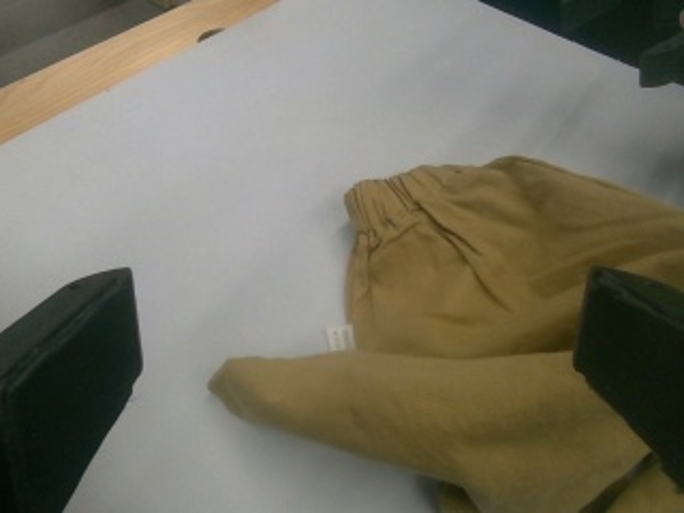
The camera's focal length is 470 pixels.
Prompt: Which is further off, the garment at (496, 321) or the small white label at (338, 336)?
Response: the small white label

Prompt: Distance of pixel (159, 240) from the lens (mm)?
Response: about 311 millimetres

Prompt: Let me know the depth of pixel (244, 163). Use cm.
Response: about 36.2 centimetres

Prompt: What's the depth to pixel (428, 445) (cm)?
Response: about 18.0 centimetres

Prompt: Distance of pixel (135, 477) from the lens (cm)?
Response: about 22.8 centimetres

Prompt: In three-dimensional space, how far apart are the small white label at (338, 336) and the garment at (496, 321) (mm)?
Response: about 93 millimetres

